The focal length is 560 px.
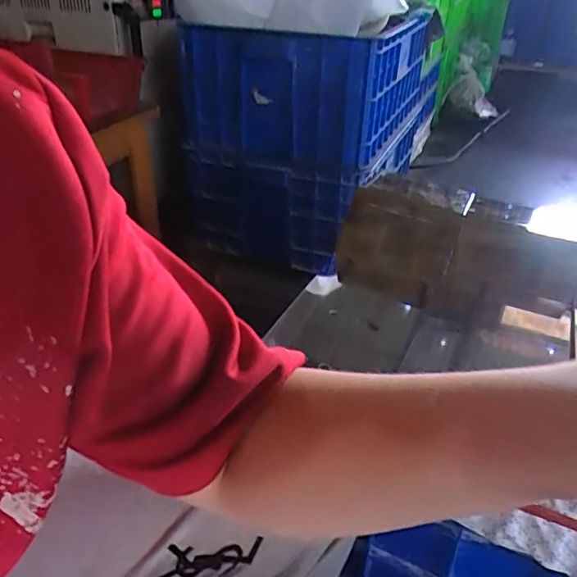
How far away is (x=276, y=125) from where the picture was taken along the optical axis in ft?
3.481

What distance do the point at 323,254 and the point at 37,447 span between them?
957 millimetres

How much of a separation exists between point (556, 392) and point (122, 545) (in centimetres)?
34.3

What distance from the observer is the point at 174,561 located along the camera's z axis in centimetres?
40.2

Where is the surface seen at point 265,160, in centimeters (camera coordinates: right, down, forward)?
(-4.6, -25.3, 110.2)

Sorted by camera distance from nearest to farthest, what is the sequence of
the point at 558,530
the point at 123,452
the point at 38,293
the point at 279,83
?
1. the point at 38,293
2. the point at 123,452
3. the point at 558,530
4. the point at 279,83

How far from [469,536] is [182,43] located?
971 millimetres

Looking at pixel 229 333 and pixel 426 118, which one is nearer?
pixel 229 333

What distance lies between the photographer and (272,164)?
43.27 inches

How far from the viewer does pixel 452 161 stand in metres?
1.897

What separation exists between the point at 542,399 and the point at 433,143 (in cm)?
206.1

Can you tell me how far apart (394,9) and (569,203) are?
0.779 metres

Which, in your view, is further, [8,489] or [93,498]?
[93,498]

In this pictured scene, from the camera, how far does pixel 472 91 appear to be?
77.92 inches

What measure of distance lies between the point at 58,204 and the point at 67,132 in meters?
0.026

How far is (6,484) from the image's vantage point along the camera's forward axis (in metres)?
0.242

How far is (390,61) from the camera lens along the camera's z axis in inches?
41.95

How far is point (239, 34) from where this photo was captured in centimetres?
102.7

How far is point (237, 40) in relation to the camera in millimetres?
1030

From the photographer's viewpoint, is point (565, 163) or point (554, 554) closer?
point (554, 554)

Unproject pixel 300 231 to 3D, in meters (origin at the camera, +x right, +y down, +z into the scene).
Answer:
(0.024, -0.116, 1.144)

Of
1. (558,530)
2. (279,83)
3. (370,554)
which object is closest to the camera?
(558,530)

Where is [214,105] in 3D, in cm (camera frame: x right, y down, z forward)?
(-14.7, -36.3, 111.1)
